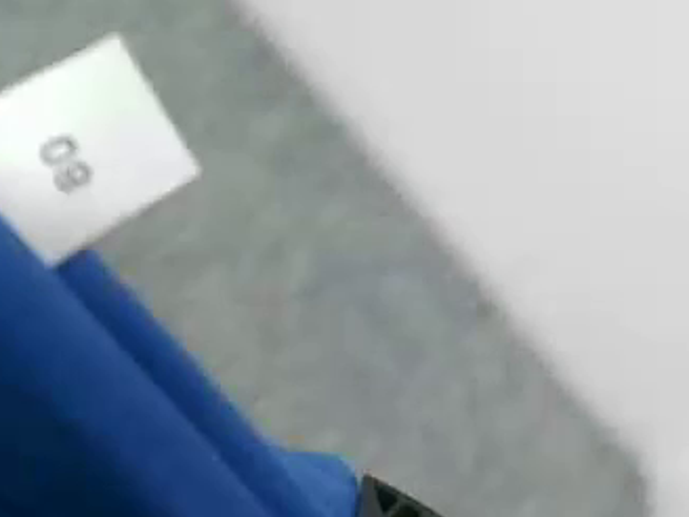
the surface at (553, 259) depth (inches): 20
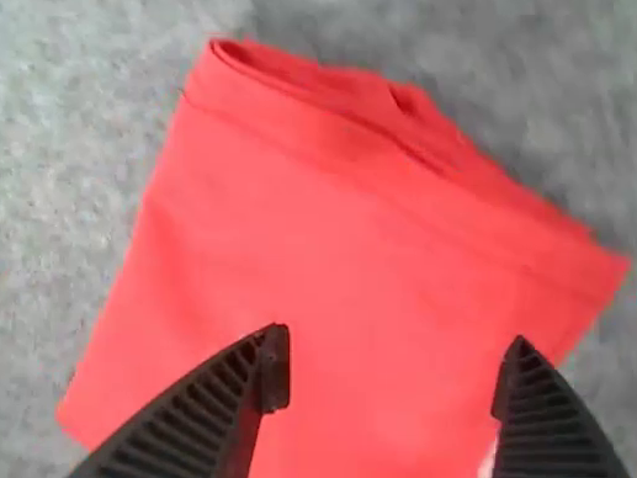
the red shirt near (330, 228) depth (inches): 8
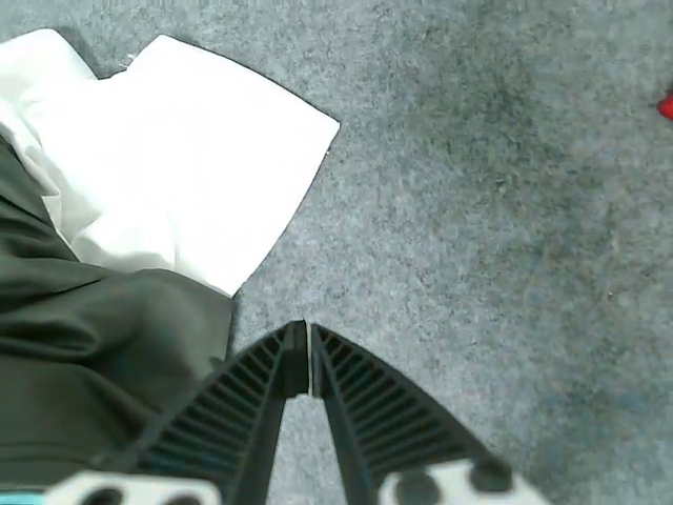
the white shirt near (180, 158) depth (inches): 9
